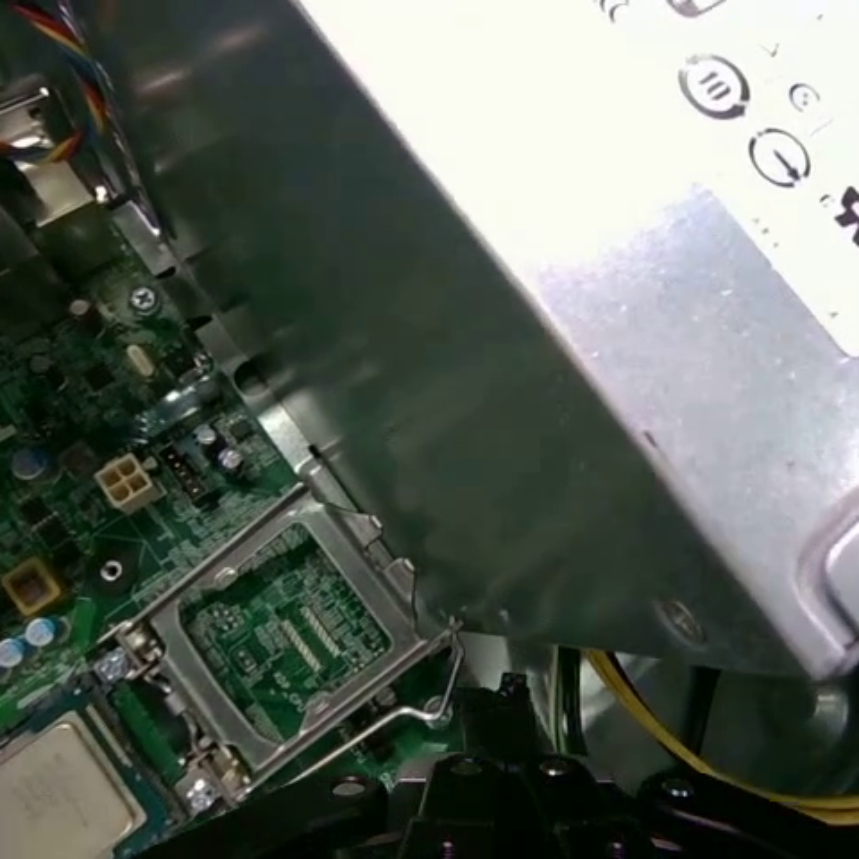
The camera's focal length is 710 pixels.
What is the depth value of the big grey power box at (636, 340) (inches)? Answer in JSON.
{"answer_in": 2.1}
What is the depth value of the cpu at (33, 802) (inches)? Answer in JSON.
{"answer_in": 6.0}
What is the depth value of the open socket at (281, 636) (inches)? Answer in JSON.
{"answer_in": 7.0}
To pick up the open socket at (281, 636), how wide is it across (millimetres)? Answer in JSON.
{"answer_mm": 55}
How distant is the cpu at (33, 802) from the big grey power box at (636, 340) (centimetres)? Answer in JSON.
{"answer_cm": 16.8}
